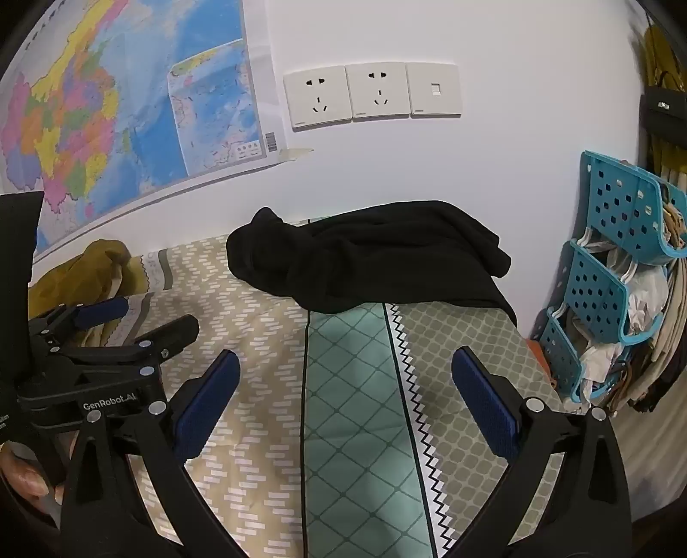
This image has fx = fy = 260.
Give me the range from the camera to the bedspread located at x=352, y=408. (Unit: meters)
About 0.199 meters from the camera.
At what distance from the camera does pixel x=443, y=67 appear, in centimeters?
About 28.3 centimeters.
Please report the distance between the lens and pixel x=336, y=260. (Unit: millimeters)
Somewhere near 305 millimeters.
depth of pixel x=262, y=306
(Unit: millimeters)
Maybe 315 millimeters.
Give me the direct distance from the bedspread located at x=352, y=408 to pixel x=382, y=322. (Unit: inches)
That's roughly 3.9 inches.
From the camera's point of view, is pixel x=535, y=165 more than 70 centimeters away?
No
